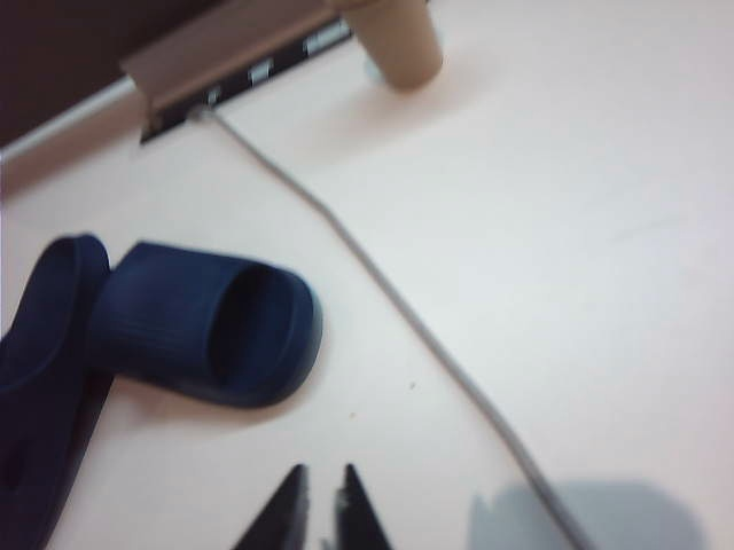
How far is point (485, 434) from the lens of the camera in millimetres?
278

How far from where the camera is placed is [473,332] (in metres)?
0.311

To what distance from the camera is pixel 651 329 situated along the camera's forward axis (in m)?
0.268

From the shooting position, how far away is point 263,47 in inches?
24.00

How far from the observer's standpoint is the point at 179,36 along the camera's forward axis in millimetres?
603

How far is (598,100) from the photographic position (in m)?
0.357

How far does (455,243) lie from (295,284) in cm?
11.2

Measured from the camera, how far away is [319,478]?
1.008 ft

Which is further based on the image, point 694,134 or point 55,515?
point 55,515

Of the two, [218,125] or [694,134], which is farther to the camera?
[218,125]

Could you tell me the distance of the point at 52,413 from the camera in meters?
0.376

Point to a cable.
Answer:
[398,300]

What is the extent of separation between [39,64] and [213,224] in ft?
1.230

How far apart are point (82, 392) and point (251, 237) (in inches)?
6.84

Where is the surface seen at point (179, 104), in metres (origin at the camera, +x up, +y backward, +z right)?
(0.202, -0.628, -0.233)

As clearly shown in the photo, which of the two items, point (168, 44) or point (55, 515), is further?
point (168, 44)

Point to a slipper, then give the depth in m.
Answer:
(207, 325), 0.334 m

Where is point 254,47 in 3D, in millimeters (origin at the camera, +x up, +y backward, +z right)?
(266, -616, -141)

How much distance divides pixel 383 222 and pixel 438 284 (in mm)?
75
